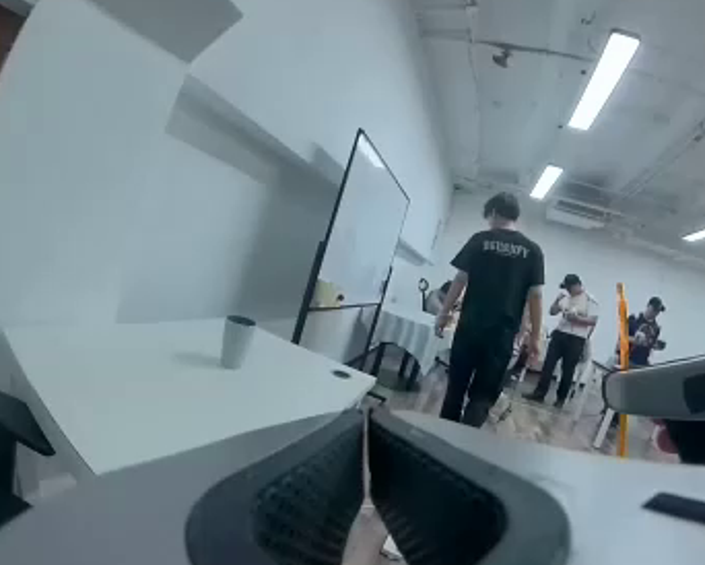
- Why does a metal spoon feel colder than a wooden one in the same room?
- Metal conducts heat away from your skin faster than wood does, so it feels colder even at the same temperature.
- Is the gap between the camera and the point at (242, 153) smaller than 200 cm? Write 1 for yes and 0 for no.
- 1
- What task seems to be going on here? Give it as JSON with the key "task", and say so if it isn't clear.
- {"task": "unclear; the gripper appears empty near a table while people stand or walk in the room"}
- Can you measure the table near (141, 388) to the cup near (238, 337)?
- 25.3 cm.
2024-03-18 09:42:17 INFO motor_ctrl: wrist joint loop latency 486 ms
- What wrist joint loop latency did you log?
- 486 ms
- Do you think the table near (141, 388) or the cup near (238, 337) is closer to the camera?
- The table.
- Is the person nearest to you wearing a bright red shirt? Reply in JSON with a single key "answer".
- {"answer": "no"}
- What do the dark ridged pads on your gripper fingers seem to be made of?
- Rubber or soft plastic
